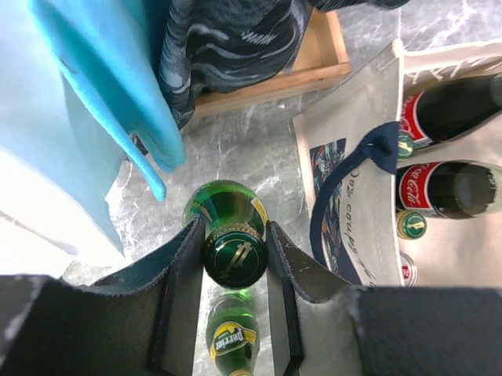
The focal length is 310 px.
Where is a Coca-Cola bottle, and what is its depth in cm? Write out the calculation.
Location: (456, 189)
Endpoints: (449, 161), (449, 218)
Size in the image = 218 - 161 = 57 px
Physical size ≈ 5.6 cm
Distance = focal length × physical size / size in the image = 310 × 5.6 / 57 = 30.5 cm
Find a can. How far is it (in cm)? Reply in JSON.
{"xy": [409, 266], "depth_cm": 34.7}
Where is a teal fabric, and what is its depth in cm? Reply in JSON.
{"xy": [102, 42], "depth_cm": 10.3}
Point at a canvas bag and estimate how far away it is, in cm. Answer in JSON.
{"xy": [366, 101], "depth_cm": 26.7}
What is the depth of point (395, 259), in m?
0.222
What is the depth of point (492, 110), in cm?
25.2
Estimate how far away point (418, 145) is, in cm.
33.4
